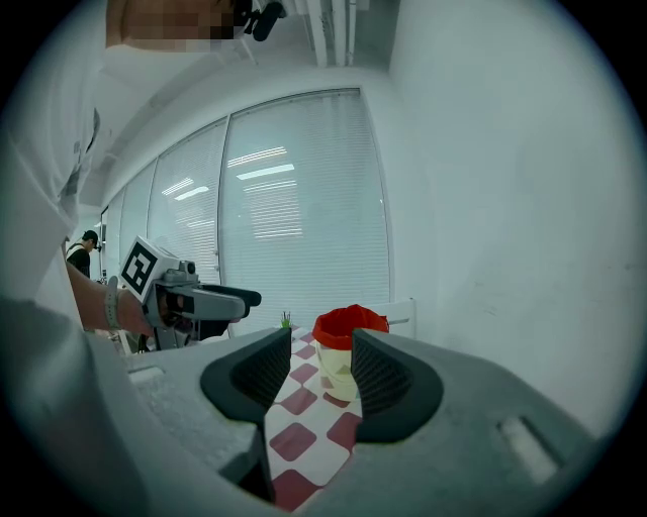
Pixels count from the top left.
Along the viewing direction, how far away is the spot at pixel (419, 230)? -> Close to 30.4 in.
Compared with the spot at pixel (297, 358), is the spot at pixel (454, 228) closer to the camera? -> no
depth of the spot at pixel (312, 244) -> About 34.6 in.
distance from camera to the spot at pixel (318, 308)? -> Roughly 34.8 in from the viewpoint.
